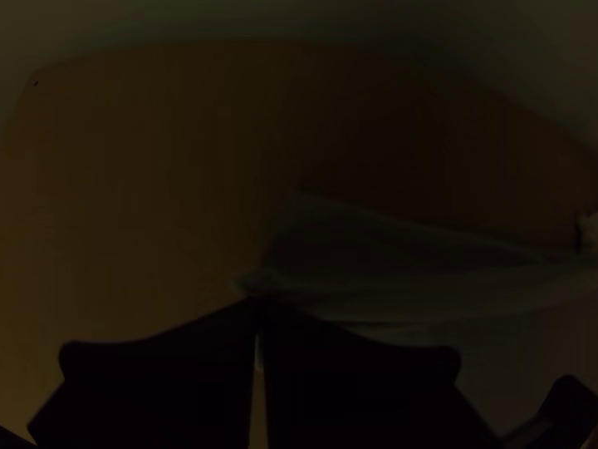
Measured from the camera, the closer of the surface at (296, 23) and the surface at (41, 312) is the surface at (41, 312).
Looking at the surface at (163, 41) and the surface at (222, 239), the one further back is the surface at (163, 41).
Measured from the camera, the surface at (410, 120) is 23.4 cm away.
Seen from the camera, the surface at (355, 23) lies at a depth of 24.6 cm.
